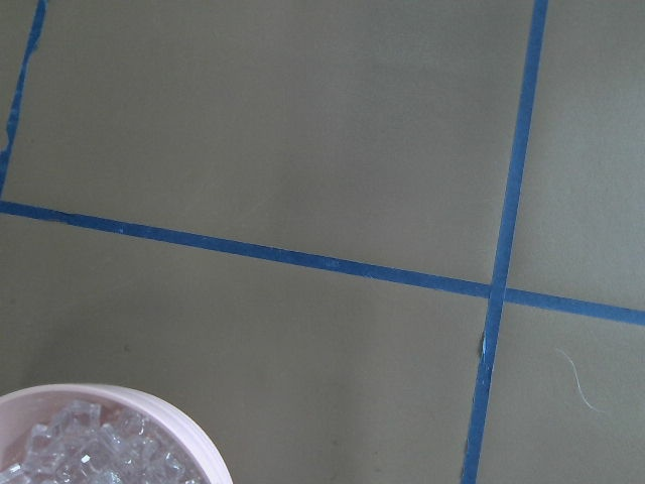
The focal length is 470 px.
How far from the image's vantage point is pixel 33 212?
376 millimetres

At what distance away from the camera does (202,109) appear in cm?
37.1

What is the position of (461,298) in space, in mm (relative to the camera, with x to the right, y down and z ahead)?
(100, 43, 340)

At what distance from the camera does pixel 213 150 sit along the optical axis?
1.203 feet

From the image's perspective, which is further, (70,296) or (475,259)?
(70,296)

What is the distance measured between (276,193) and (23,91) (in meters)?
0.232

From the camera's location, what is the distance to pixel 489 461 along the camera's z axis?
329mm

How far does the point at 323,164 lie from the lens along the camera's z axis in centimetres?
35.8

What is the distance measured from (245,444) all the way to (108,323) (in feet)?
0.460

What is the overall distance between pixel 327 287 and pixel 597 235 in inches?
7.84

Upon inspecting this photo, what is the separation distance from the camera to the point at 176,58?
1.234 ft

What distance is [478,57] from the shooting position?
355mm

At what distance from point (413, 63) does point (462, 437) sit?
0.279m

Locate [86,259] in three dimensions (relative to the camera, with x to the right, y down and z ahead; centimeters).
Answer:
(-18.8, 1.5, 36.8)

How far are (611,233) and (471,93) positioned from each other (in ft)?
0.473

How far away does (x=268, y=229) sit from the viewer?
0.357m

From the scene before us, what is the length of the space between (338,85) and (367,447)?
0.272 m

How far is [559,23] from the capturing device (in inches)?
13.85

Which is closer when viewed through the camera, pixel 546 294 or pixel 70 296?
pixel 546 294

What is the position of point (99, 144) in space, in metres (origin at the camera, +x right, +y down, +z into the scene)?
(-0.181, -0.077, 0.376)
